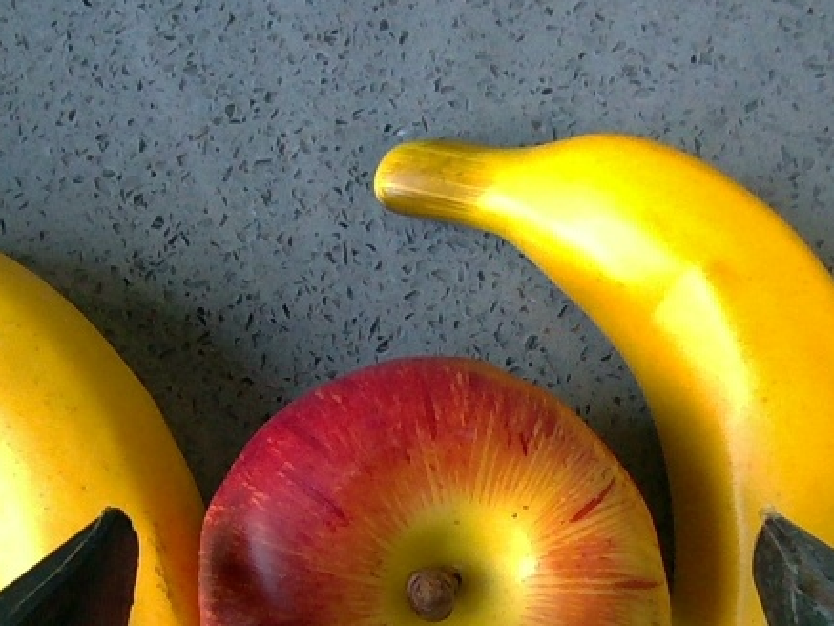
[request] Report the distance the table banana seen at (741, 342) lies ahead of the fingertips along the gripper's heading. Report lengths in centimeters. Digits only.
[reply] 4.4
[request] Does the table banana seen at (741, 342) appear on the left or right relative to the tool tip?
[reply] right
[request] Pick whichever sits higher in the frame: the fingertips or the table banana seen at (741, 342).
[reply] the table banana seen at (741, 342)
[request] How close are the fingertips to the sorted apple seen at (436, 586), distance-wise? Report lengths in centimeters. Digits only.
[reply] 0.7
